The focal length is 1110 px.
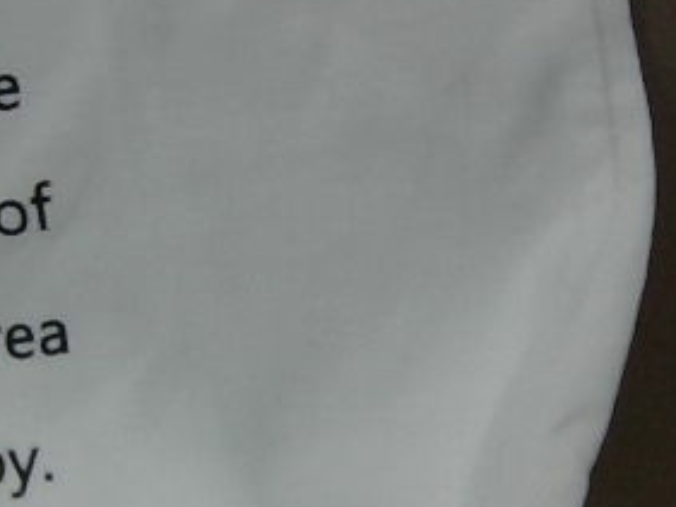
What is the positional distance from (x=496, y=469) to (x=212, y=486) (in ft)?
0.16

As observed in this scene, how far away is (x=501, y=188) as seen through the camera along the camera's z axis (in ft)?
0.62

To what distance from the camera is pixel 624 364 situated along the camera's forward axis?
7.44 inches

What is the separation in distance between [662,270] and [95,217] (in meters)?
0.10

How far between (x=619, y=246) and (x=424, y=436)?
1.81 inches

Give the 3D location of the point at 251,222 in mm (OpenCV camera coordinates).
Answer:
(-15, -5, 193)

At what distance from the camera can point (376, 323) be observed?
0.19 m

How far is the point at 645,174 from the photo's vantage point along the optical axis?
186 millimetres

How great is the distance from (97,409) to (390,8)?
87 millimetres

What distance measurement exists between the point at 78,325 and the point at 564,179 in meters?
0.09

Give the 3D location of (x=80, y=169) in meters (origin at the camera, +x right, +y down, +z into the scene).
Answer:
(-0.045, -0.015, 0.194)

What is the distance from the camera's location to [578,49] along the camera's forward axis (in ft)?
0.61

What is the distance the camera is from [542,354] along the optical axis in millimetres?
187

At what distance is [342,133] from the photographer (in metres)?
0.19

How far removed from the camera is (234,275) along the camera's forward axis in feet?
0.64

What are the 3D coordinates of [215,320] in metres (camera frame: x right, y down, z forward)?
(-0.021, 0.012, 0.195)

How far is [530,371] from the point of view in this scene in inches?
7.40

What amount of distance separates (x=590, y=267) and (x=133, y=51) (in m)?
0.09
